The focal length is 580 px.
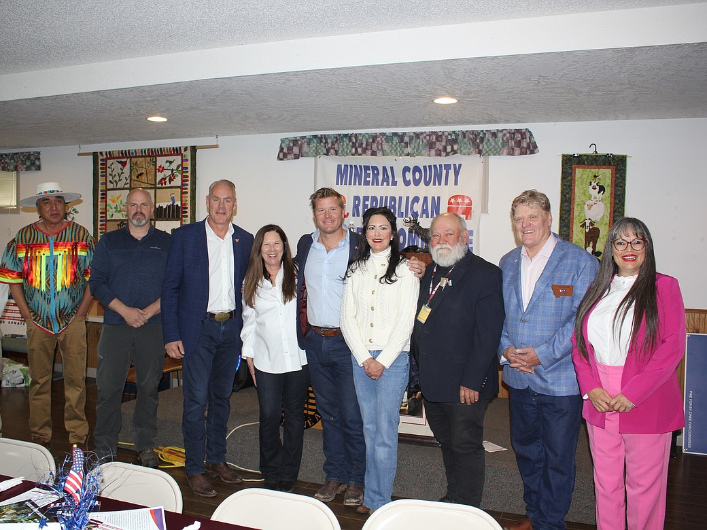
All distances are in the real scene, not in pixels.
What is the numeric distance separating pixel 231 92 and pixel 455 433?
301cm

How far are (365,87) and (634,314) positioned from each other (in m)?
2.54

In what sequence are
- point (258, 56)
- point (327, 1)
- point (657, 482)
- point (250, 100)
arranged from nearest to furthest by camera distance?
point (657, 482) → point (327, 1) → point (258, 56) → point (250, 100)

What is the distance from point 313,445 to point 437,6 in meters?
2.86

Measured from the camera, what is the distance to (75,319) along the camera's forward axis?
431 cm

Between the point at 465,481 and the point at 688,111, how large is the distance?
3.76 meters

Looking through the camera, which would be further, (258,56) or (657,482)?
(258,56)

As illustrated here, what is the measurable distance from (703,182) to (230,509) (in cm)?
495

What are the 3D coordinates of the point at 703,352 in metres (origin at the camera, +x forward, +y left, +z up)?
(4.63, -2.77, -0.70)

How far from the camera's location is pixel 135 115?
5.32 m

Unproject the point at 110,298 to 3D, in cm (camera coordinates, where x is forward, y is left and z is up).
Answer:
(390, 166, -23)

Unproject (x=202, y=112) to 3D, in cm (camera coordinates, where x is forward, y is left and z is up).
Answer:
(515, 136, 137)

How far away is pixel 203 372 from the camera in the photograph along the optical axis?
11.7ft

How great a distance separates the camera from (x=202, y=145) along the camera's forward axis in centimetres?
649

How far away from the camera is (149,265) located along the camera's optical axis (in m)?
3.94

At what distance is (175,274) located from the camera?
3.56 metres

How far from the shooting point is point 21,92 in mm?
4653

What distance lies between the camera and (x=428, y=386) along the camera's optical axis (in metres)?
2.94

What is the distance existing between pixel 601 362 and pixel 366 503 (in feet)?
4.79

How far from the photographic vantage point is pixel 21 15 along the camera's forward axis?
337cm

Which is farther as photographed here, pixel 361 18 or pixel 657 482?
pixel 361 18

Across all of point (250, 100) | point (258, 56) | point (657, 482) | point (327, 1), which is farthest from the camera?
point (250, 100)

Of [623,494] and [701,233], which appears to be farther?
[701,233]
